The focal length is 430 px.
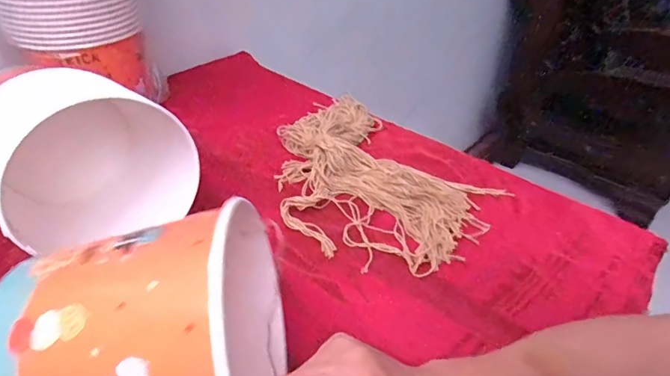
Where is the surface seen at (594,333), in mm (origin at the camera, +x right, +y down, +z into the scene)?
(189, 106, 308)

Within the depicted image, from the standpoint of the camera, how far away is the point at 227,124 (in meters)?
0.680

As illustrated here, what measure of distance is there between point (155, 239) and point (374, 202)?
0.969 ft

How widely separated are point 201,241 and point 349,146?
1.096ft

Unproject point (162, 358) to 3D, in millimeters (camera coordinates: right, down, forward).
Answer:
(-84, 83, 214)

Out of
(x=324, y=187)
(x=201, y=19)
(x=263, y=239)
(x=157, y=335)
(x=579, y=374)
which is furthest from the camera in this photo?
(x=201, y=19)

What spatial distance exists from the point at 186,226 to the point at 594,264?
0.400 metres

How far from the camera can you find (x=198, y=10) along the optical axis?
3.320 ft

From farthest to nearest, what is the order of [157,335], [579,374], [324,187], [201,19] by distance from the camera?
[201,19] → [324,187] → [579,374] → [157,335]

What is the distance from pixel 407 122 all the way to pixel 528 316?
0.593 meters

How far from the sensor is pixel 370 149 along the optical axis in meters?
0.619

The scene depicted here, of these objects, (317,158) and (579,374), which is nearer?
(579,374)

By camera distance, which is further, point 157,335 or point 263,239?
point 263,239

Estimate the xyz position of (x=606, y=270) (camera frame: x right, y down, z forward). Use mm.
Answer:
(276, 84, 430)

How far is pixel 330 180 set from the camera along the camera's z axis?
0.531 meters

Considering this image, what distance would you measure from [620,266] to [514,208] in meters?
0.124

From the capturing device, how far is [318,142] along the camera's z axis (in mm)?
555

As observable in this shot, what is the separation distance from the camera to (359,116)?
0.661 m

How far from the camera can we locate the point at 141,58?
2.144ft

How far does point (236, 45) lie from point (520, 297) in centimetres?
85.8

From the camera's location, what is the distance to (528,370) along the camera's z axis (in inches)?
11.19

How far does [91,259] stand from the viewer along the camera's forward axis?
0.255 meters

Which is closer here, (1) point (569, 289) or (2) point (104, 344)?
(2) point (104, 344)
